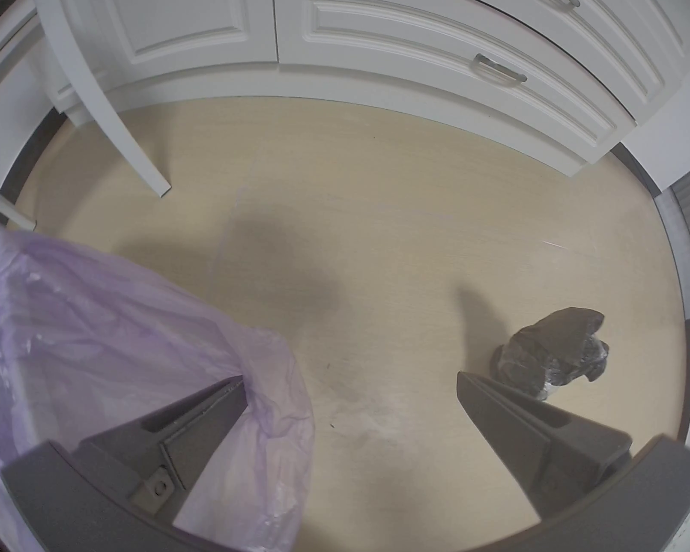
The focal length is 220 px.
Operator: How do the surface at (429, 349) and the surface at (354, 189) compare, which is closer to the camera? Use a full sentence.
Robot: Between the surface at (354, 189) and the surface at (429, 349), the nearer to the camera turns out to be the surface at (429, 349).
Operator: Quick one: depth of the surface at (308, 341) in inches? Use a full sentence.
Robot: From the viewpoint of this photo, the surface at (308, 341) is 10.3 inches away.
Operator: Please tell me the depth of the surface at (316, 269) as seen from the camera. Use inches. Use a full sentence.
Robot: The surface at (316, 269) is at a depth of 11.3 inches.
